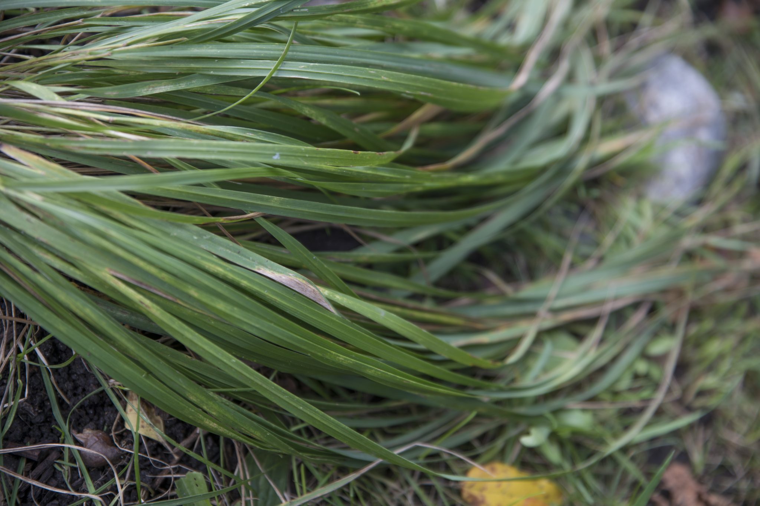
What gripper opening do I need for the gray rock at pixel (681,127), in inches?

about 2.5 in

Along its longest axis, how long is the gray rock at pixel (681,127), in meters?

about 0.108 m

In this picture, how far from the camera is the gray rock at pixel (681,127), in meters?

about 0.421 m

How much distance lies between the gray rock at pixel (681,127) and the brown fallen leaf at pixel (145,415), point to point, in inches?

about 16.0 in

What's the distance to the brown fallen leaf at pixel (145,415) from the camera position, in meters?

about 0.286 m

